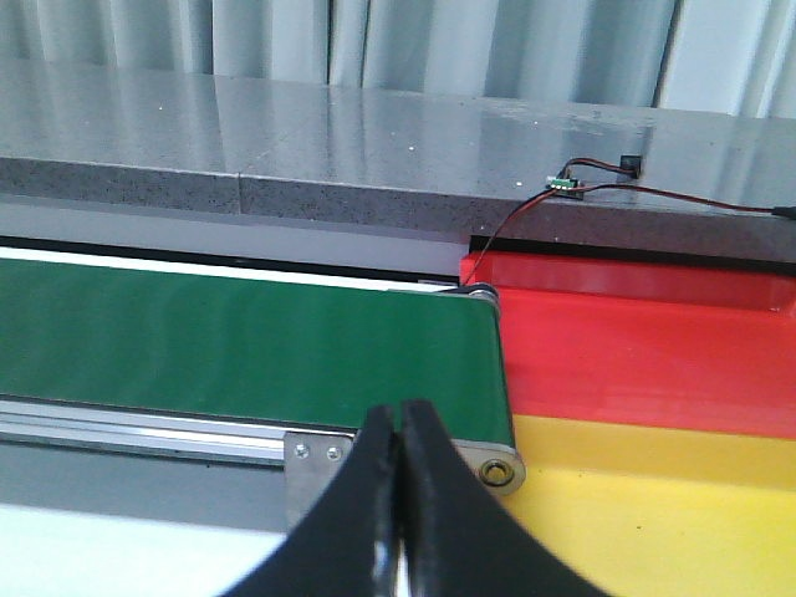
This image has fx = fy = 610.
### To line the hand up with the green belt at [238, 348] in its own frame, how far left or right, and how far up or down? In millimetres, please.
Left by 94 mm / down by 87 mm

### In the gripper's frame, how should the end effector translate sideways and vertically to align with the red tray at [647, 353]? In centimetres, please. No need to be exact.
Right by 20 cm / down by 16 cm

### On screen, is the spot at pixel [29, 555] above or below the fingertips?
Below

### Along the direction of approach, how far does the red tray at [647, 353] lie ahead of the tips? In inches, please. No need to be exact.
14 in

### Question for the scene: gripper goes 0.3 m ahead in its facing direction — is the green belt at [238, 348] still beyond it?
No

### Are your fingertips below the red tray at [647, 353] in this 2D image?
Yes

